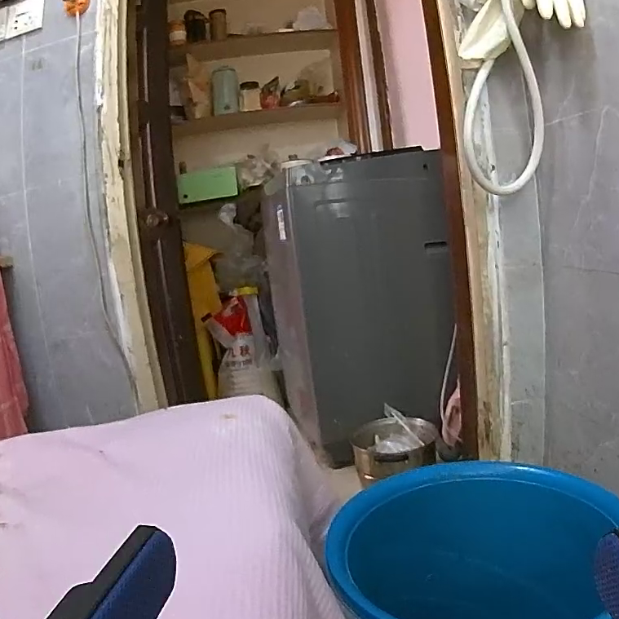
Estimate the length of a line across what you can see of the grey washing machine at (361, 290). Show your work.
Real size: about 71.8 cm
Edge pixels: (347, 158), (375, 417)
Size in pixels = sqrt((375 - 347)^2 + (417 - 158)^2) = 261 px
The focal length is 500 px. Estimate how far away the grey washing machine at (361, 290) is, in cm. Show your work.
Depth = focal length * real size / size in pixels = 500 * 71.8 / 261 = 137.5 cm
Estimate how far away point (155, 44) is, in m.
1.347
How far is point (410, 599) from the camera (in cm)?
51.0
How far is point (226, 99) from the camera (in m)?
1.854
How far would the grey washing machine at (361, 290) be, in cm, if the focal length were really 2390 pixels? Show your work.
Depth = focal length * real size / size in pixels = 2390 * 71.8 / 261 = 657.5 cm
